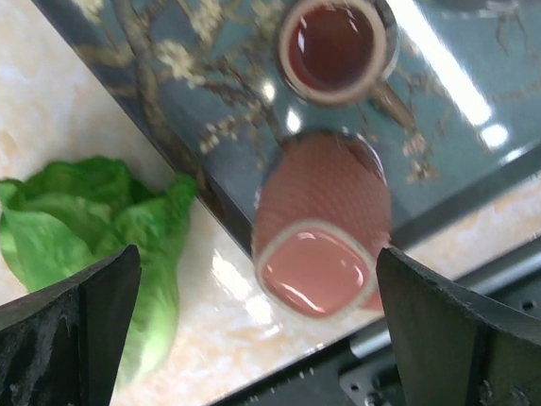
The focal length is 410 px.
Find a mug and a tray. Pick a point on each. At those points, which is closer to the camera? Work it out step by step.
Mug: pixel (321, 243), depth ≈ 17.2 cm
Tray: pixel (530, 100), depth ≈ 23.4 cm
Depths: 17.2 < 23.4
Closer to the camera: mug
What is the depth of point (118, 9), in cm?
25.4
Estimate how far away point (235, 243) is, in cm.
29.1
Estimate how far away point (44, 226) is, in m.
0.212
